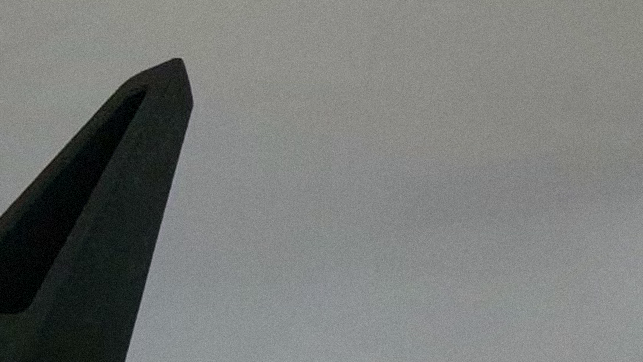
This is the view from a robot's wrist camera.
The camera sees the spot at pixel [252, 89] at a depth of 46.4 centimeters.
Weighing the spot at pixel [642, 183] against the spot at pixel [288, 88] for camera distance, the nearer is the spot at pixel [642, 183].
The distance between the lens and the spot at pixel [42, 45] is 54.1 centimeters.
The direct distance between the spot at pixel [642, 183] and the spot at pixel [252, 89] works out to 23.4 centimeters.
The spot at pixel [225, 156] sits 42.1 centimeters from the camera.
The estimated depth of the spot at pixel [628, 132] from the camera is 38.4 centimeters.
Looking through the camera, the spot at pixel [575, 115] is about 40.2 centimeters away.
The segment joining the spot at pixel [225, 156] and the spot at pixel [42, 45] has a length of 20.3 centimeters.
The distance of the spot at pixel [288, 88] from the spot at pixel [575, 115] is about 17.2 centimeters.
